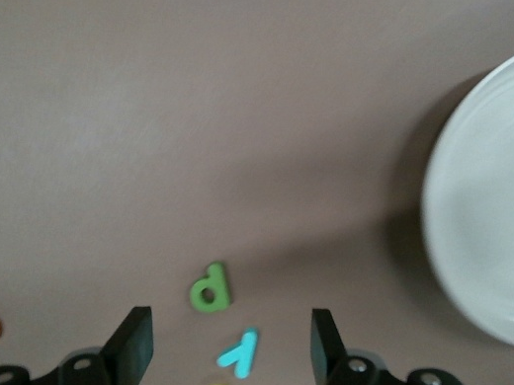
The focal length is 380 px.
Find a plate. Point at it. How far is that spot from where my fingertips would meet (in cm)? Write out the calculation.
Where the fingertips would meet: pixel (234, 326), depth ≈ 16.4 cm
Plate: pixel (497, 199), depth ≈ 25.1 cm
Forward = object depth - fingertip depth = 25.1 - 16.4 = 8.7 cm
Right of the fingertips ≈ 16.8 cm
Down from the fingertips ≈ -5.1 cm
Total distance = sqrt(forward^2 + right^2 + down^2) = sqrt(8.7^2 + 16.8^2 + (-5.1)^2) = 19.6 cm
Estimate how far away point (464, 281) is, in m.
0.250
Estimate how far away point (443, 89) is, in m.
0.246
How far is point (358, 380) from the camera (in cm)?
10.5
